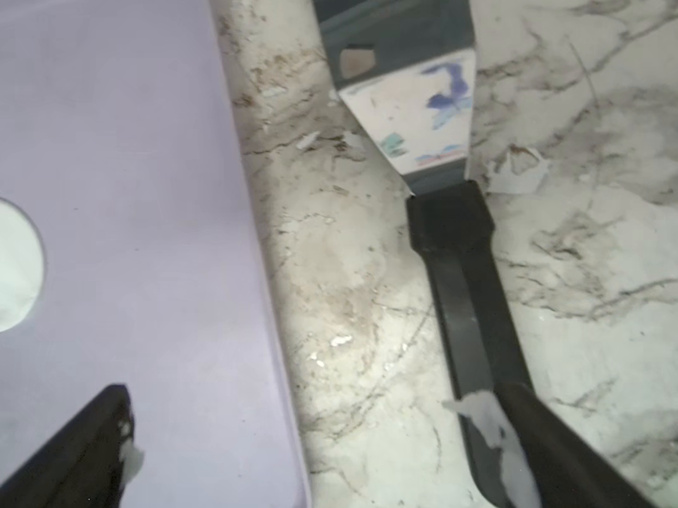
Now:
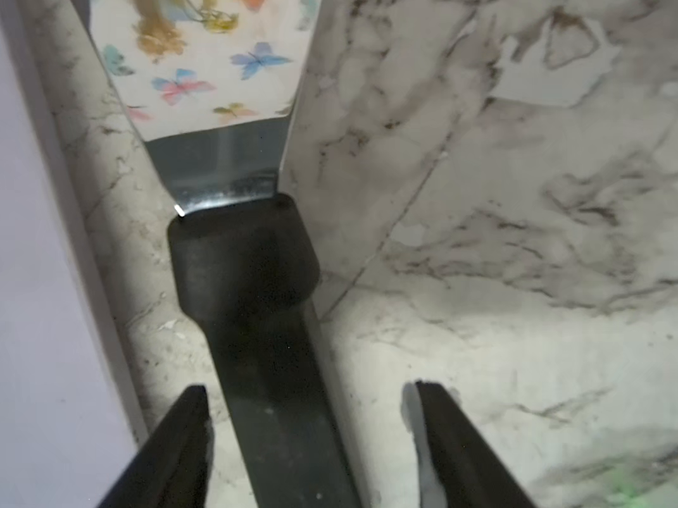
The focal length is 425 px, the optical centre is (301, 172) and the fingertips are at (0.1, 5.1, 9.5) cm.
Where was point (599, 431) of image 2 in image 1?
[620, 417]
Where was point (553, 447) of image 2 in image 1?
[591, 435]
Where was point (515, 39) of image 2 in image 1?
[494, 162]
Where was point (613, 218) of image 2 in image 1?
[577, 254]
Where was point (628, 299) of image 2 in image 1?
[605, 308]
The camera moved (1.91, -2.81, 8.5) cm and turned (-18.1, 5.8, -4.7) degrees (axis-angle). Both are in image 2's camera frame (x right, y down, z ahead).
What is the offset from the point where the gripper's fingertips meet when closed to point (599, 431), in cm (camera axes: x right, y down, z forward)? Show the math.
Match in image 1: (620, 417)
Lens distortion: small
Corrected for the turn = (620, 417) rotated by (18.1, -5.8, 4.7) degrees = (513, 271)
Disparity in y = 271 - 431 = -160 px
Pixels from centre = 271 - 172 = 99 px
Depth = (focal length * move down - pixels from centre * move ahead) / disparity = (425 * (-2.81) - 99 * 8.5) / (-160) = (-1194.25 - 841.5) / (-160) = -2035.75 / (-160) = 12.7 cm
Right of the camera: about 8.9 cm
Down from the camera: about 7.3 cm
From the fingertips = (right, down, depth) - fingertips = (8.9, 7.3, 12.7) - (0.1, 5.1, 9.5) = (8.8, 2.2, 3.2) cm
If I closed now, would that point be between the fingertips? no
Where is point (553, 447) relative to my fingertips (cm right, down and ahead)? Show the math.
Match in image 1: (591, 435)
Lens distortion: small
Corrected for the turn = (591, 435) rotated by (18.1, -5.8, 4.7) degrees = (487, 283)
Disparity in y = 283 - 447 = -164 px
Pixels from centre = 283 - 172 = 111 px
Depth = (focal length * move down - pixels from centre * move ahead) / disparity = (425 * (-2.81) - 111 * 8.5) / (-164) = (-1194.25 - 943.5) / (-164) = -2137.75 / (-164) = 13.0 cm
Right of the camera: about 7.7 cm
Down from the camera: about 7.9 cm
From the fingertips = (right, down, depth) - fingertips = (7.7, 7.9, 13.0) - (0.1, 5.1, 9.5) = (7.6, 2.8, 3.5) cm
If I closed now, would that point be between the fingertips? no
